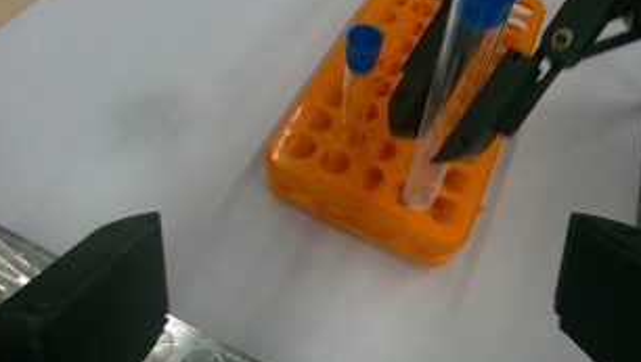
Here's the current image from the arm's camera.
the orange rack located at (338, 176) distance from viewpoint = 25.9cm
the spot at (53, 42) to the spot at (208, 172) dist = 17.7cm
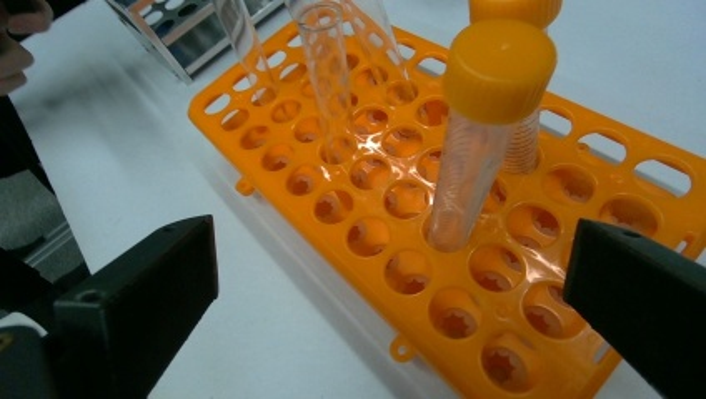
the orange-capped tube located at (488, 117) distance from viewpoint = 7.7cm
the spot at (322, 231) to the orange-capped tube located at (488, 117) dist = 9.5cm
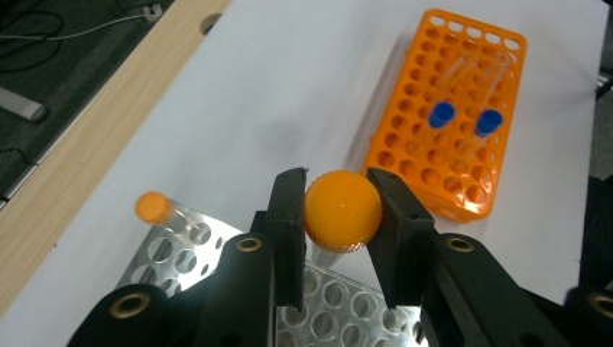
the spot at (409, 75) distance from viewpoint = 35.4cm
the tube located at (343, 211) to the metal rack located at (333, 297) dist = 17.3cm
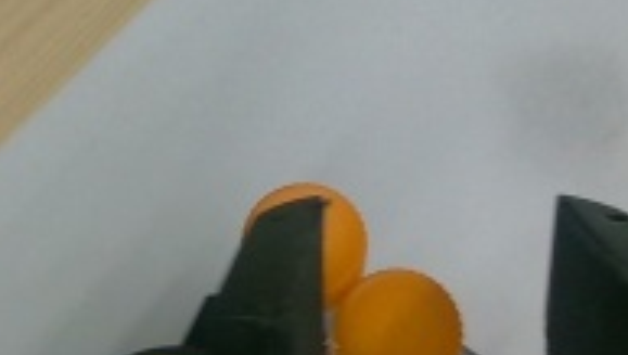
the orange-capped tube located at (401, 337) distance from viewpoint = 8.9cm
the spot at (43, 236) to the orange-capped tube located at (401, 337) dist = 19.3cm
